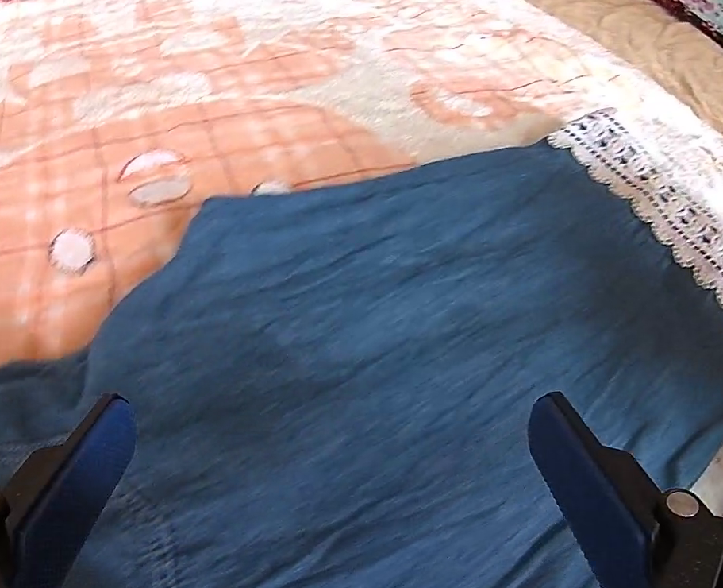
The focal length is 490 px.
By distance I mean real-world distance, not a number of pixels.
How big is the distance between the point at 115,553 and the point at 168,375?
2.71 inches

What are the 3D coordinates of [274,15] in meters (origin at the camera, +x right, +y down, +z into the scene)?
(-0.083, -0.277, 0.427)

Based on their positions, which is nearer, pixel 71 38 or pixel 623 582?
pixel 623 582

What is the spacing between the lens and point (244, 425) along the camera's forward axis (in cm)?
16.5

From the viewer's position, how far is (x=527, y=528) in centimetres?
15.4

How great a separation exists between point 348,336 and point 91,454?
12.4 centimetres

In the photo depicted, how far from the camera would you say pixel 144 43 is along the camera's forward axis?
373mm

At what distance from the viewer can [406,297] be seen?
211 mm

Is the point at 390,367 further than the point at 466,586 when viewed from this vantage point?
Yes

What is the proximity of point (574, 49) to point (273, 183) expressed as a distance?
36.4 cm

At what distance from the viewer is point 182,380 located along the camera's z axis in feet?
0.554

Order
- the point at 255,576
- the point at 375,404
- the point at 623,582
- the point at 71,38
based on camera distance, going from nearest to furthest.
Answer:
1. the point at 623,582
2. the point at 255,576
3. the point at 375,404
4. the point at 71,38

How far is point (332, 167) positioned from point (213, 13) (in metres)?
0.281

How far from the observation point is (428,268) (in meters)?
0.222

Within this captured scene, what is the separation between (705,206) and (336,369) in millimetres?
264

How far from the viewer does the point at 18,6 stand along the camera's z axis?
16.41 inches

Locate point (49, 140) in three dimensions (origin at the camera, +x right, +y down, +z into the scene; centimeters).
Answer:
(-21.2, -10.3, 27.3)

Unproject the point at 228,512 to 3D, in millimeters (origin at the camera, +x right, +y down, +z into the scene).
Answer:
(-43, 73, 146)

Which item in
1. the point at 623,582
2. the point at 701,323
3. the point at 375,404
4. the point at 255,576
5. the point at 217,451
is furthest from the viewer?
the point at 701,323

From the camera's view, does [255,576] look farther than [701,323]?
No

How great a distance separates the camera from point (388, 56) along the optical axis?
15.09 inches

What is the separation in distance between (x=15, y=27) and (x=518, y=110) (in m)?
0.547

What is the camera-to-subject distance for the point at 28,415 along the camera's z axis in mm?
146
